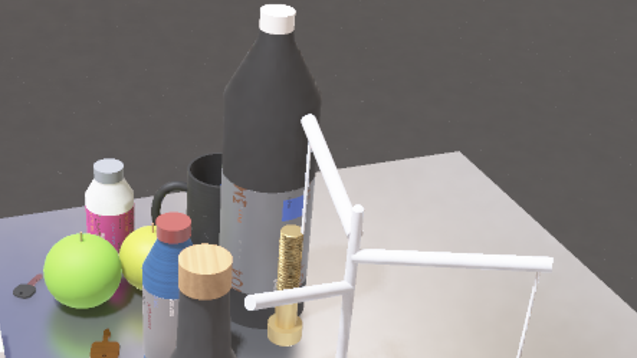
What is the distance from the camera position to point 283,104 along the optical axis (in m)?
0.88

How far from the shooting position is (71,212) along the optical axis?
1.15 meters

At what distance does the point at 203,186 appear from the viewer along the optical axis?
39.67 inches

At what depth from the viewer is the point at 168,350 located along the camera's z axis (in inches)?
35.21

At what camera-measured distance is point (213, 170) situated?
1073mm

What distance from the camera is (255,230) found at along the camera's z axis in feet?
3.06

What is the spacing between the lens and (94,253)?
3.165 ft

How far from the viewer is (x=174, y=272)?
2.818ft

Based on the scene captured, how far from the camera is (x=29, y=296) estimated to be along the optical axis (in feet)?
3.29
